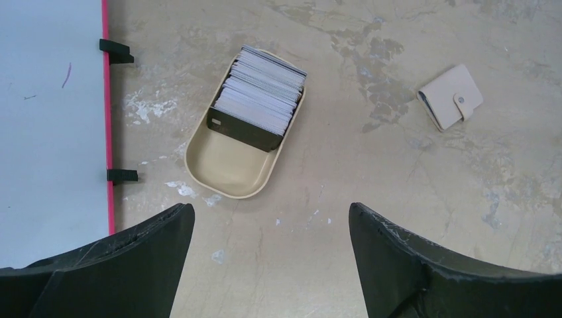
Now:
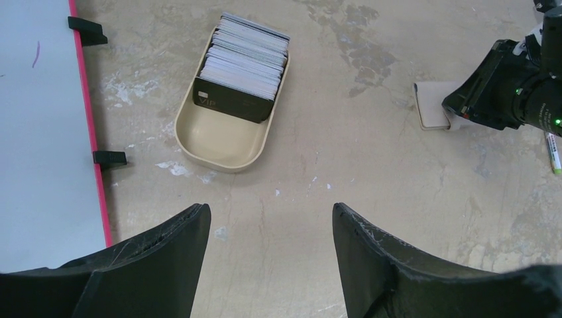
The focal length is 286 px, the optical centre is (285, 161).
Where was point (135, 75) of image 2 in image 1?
[156, 95]
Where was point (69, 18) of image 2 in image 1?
[101, 41]
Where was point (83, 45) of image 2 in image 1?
[111, 65]
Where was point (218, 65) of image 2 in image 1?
[233, 97]
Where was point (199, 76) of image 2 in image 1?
[213, 106]
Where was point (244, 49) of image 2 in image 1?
[261, 82]
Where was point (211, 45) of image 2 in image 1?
[228, 76]
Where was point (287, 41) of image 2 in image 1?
[304, 76]
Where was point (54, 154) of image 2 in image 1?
[72, 170]
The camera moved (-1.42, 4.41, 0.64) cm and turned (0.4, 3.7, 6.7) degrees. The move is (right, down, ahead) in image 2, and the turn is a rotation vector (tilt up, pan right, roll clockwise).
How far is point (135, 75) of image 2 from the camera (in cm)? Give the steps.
Match in image 1: (156, 95)
Lens distortion: small
Without the rotation = (156, 95) rotated by (-0.4, -3.7, -6.7) degrees = (126, 112)
Shift in y = 112 - 75 = 37 px
Pixels from centre = 112 - 161 = -49 px
Depth = (focal length * move down - pixels from centre * move ahead) / shift = (286 * 4.41 - (-49) * 0.64) / 37 = (1261.26 - (-31.36)) / 37 = 1292.62 / 37 = 34.9 cm
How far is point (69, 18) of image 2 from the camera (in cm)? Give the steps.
Match in image 1: (101, 41)
Lens distortion: small
Without the rotation = (101, 41) rotated by (-0.4, -3.7, -6.7) degrees = (61, 62)
Shift in y = 62 - 18 = 44 px
Pixels from centre = 62 - 161 = -99 px
Depth = (focal length * move down - pixels from centre * move ahead) / shift = (286 * 4.41 - (-99) * 0.64) / 44 = (1261.26 - (-63.36)) / 44 = 1324.62 / 44 = 30.1 cm
